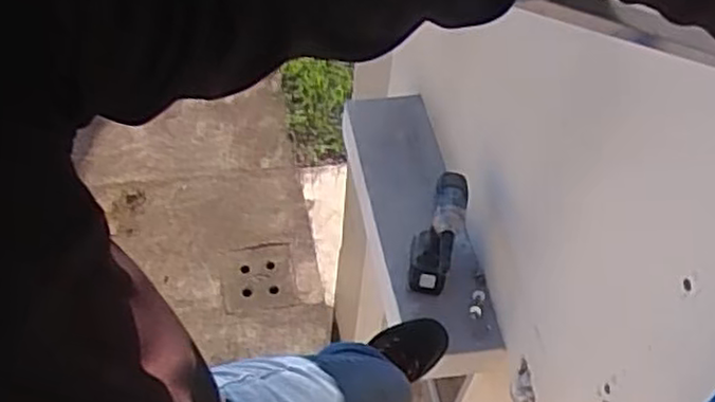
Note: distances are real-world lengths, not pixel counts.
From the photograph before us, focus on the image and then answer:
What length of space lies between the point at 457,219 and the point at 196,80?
115.2cm

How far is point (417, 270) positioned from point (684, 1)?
125.8 cm

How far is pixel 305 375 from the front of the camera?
29.75 inches

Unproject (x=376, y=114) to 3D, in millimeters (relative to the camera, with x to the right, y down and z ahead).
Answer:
(45, -210, 1838)

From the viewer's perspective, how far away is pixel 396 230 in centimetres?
169.4

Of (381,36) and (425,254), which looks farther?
(425,254)

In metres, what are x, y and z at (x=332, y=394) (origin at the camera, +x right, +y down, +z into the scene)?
(-0.025, 0.192, 0.749)

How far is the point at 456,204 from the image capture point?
137.3cm

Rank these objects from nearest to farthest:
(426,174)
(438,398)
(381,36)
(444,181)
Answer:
(381,36) → (444,181) → (426,174) → (438,398)

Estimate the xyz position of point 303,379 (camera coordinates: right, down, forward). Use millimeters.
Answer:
(-54, 176, 746)

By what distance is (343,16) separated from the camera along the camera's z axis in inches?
10.17

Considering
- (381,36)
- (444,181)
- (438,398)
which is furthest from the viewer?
(438,398)

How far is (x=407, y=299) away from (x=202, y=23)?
135.7 centimetres

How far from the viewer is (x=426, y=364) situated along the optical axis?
143.0 cm

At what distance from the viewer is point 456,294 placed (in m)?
1.546

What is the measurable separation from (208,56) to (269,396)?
516mm

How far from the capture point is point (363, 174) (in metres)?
1.792

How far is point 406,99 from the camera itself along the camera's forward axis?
1821 millimetres

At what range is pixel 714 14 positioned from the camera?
0.272m

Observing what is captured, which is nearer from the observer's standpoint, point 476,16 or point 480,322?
point 476,16

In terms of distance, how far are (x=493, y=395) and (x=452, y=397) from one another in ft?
0.414

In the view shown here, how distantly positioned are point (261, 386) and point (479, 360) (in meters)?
0.867

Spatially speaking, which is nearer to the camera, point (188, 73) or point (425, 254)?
point (188, 73)
